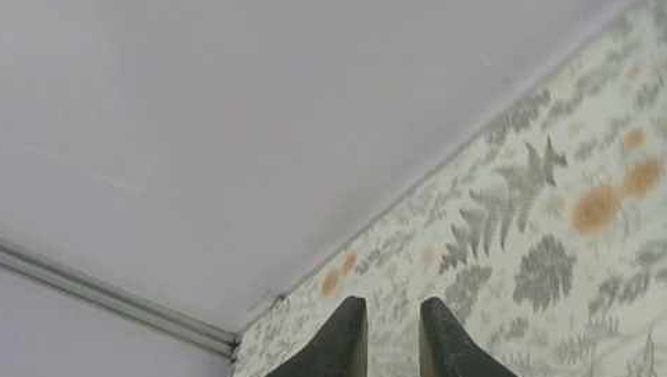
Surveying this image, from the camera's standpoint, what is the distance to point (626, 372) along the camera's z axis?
32.7 cm

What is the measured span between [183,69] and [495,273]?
37.7 cm

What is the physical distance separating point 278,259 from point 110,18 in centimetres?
37.3

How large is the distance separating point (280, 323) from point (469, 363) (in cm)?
73.7

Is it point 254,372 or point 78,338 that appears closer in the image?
point 254,372

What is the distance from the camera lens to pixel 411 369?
0.507 metres

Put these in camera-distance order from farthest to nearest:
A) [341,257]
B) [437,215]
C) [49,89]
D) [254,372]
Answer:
[254,372] > [341,257] > [49,89] > [437,215]

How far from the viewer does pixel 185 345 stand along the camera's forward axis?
95.3 centimetres

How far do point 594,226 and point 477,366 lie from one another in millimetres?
353

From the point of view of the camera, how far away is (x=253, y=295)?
0.899 metres

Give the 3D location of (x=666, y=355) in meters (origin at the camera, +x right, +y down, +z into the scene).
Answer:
(0.186, 0.093, 0.310)

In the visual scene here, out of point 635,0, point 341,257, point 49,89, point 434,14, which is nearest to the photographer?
point 635,0

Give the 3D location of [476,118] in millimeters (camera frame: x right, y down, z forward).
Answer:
(152, -74, 633)

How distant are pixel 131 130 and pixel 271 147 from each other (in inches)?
6.12

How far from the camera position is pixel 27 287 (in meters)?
0.868

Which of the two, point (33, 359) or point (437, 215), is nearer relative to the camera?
point (437, 215)

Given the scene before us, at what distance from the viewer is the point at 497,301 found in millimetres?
457

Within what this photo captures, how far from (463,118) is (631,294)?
12.81 inches

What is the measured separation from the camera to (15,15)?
2.022 ft

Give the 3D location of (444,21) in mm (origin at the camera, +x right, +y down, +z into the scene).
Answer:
(105, -156, 569)

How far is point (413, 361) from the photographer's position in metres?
0.508

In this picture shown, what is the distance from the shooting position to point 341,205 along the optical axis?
0.750 meters
